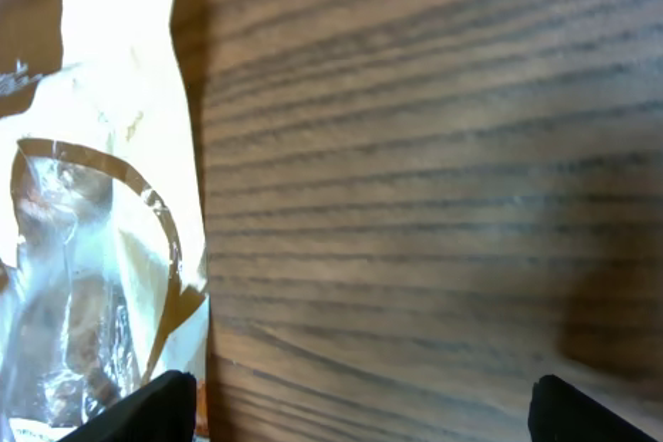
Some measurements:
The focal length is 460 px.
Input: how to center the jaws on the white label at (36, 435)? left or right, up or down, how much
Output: left: 12.8 cm, down: 7.6 cm
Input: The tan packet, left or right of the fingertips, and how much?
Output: left: 10.9 cm
